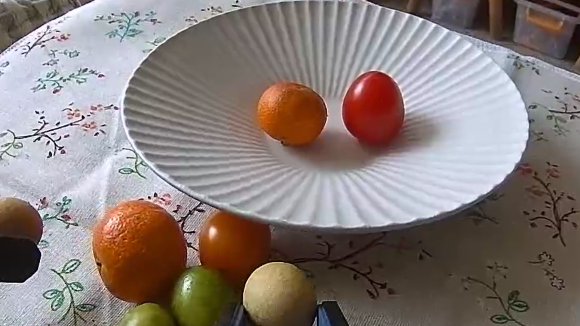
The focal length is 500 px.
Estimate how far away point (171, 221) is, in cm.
19.1
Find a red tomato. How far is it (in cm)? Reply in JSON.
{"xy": [374, 111], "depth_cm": 24.8}
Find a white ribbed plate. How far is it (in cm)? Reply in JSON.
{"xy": [192, 95], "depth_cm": 26.7}
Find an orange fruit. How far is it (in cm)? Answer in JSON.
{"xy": [137, 243], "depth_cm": 18.2}
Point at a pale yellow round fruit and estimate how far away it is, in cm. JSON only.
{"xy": [277, 294], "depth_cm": 13.2}
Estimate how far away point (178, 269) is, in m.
0.187
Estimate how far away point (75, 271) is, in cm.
21.1
